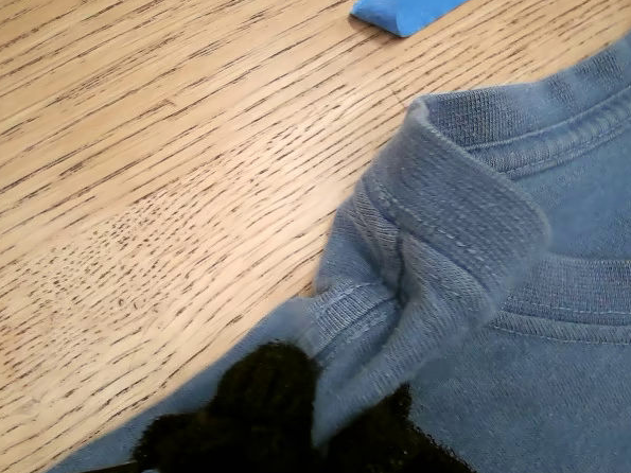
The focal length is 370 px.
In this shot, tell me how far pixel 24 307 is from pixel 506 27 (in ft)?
0.446

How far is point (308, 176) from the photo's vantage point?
0.089m

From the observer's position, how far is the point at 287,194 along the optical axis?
0.088m

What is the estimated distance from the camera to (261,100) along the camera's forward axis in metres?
0.090

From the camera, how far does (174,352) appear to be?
0.265ft

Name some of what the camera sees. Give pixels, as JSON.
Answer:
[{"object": "tiny blue scrap", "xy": [409, 4]}, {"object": "T-shirt", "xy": [457, 232]}]

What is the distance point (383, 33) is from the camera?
96mm

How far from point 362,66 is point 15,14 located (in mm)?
84

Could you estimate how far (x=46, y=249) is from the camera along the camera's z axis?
81 mm

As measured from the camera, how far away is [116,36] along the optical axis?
0.089m

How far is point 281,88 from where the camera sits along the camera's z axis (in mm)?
91

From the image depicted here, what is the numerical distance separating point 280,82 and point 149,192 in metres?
0.041

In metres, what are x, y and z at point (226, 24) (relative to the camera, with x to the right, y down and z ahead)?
(-0.022, -0.052, 0.092)

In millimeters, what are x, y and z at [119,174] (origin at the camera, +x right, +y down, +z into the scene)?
(-45, -14, 85)
